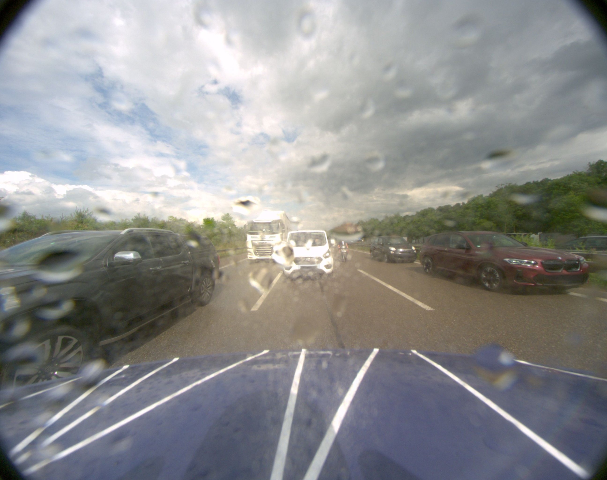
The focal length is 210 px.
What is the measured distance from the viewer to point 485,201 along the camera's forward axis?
4720cm

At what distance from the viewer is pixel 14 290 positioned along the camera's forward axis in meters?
2.07

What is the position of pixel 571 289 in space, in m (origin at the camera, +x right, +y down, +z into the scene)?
(5.85, 1.03, 4.68)

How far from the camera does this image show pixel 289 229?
23.1 meters

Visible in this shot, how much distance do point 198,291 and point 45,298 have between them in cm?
289

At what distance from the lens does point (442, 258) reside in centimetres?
758

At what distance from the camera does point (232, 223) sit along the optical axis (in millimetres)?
54400

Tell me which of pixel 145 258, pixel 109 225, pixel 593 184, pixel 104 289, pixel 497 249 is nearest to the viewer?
pixel 104 289

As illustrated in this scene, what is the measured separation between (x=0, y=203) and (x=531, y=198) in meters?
97.4

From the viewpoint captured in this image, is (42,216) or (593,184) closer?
(42,216)

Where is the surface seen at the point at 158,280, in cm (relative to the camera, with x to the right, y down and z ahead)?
(-250, 65, 366)

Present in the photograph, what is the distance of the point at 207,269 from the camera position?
17.5 ft

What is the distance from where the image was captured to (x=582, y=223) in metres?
29.8

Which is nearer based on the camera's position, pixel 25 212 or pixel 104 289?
pixel 104 289

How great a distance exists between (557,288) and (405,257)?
7.32m

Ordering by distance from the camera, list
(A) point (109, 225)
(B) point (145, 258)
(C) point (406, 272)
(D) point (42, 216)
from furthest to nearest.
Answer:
(A) point (109, 225), (D) point (42, 216), (C) point (406, 272), (B) point (145, 258)

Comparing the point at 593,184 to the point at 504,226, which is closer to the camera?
the point at 504,226

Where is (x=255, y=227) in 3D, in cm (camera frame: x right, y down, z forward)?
(-396, -119, 1716)

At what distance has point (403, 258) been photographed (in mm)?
12136

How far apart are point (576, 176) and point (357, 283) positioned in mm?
81298

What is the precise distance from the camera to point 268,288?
7.52 m

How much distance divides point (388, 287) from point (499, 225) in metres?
56.4

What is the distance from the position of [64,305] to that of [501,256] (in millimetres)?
8187
